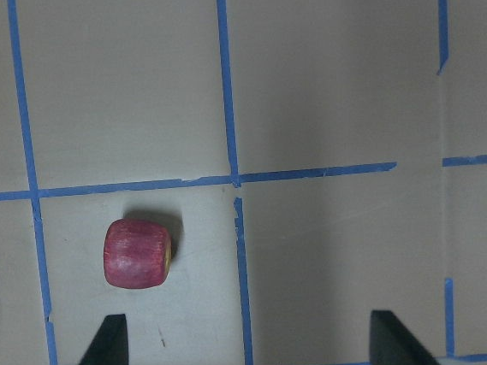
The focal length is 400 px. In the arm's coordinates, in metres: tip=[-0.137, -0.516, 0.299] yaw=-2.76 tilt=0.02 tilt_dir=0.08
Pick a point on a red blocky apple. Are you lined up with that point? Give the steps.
Red blocky apple: at (137, 254)
Spot straight below the gripper: (233, 200)
Offset right in the image ≈ -0.101 m
Offset up in the image ≈ -0.044 m
Image right, in the arm's axes = (cos(yaw), sin(yaw)) = (cos(-2.76), sin(-2.76)) = (-0.928, -0.372)
Image up, in the arm's axes = (-sin(yaw), cos(yaw)) = (0.372, -0.928)
Move = offset right * image right + offset up * image up = -0.101 * (-0.928, -0.372) + (-0.044) * (0.372, -0.928) = (0.077, 0.078) m
New position = tip + move = (-0.137, -0.516) + (0.077, 0.078) = (-0.060, -0.438) m
Distance to move = sqrt(0.077^2 + 0.078^2) = 0.110 m
Lined up (within 0.02 m)? 0.110 >= 0.02, so no
